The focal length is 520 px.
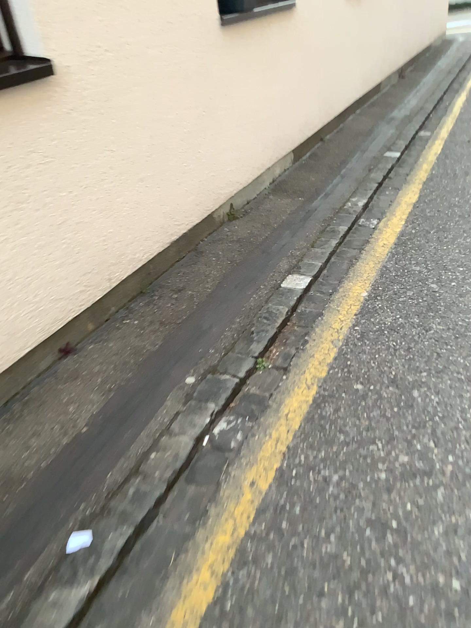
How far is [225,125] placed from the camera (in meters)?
3.13

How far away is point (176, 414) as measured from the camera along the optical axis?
181 centimetres

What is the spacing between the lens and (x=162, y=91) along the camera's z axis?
2482 mm

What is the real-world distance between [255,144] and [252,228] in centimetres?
74

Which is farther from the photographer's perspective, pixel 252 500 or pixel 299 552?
pixel 252 500

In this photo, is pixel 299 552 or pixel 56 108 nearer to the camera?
pixel 299 552

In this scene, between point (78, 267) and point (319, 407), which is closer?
point (319, 407)

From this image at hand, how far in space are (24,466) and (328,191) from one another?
2.70 meters

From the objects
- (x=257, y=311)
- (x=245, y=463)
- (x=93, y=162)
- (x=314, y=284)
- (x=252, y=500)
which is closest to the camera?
(x=252, y=500)

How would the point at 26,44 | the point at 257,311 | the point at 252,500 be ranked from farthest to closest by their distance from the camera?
the point at 257,311, the point at 26,44, the point at 252,500

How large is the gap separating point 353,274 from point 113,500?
5.34 feet

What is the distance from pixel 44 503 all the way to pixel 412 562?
1.03 m

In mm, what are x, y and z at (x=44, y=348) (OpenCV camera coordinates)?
(-754, 163, 2064)

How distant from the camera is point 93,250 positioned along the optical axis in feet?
7.27

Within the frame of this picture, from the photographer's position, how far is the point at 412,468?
152 centimetres

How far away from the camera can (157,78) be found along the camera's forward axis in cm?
243

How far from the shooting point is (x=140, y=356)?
2.10 meters

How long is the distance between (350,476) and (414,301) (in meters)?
1.05

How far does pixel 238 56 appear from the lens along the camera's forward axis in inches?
122

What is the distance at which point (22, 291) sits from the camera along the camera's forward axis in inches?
74.4

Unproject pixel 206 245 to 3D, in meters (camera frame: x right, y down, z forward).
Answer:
(-0.16, -0.35, 2.98)

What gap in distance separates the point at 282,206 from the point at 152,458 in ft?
7.18

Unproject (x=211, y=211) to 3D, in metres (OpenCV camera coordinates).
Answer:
(-0.14, -0.58, 3.12)
